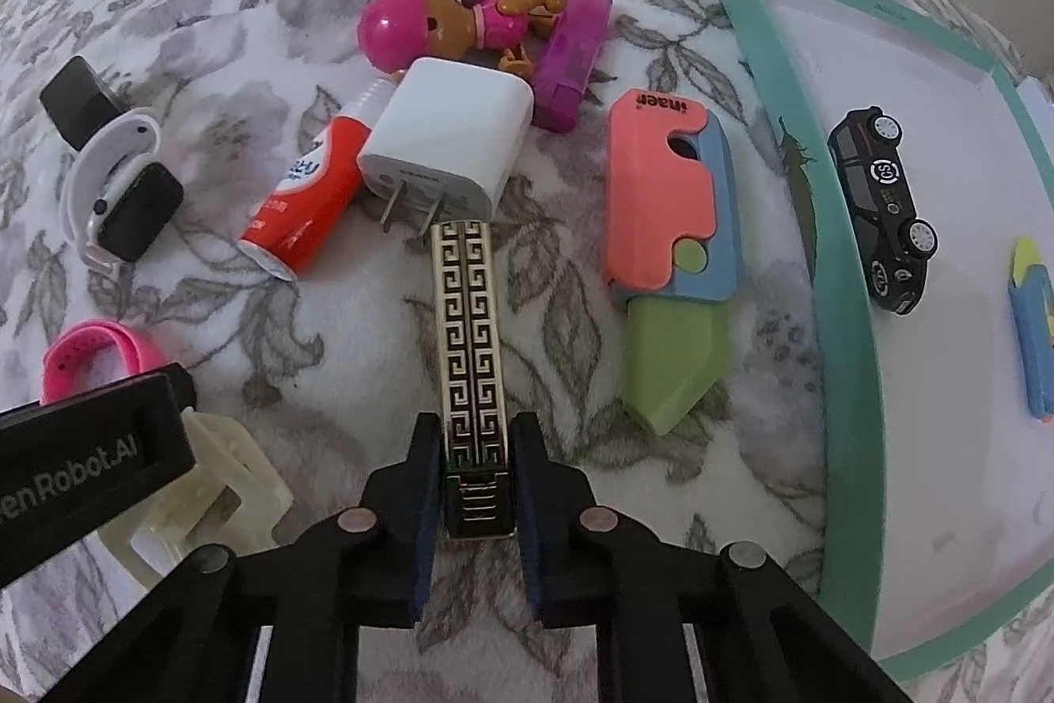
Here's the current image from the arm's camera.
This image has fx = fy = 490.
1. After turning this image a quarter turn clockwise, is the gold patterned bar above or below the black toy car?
above
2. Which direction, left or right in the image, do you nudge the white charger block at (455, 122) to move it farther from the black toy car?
left
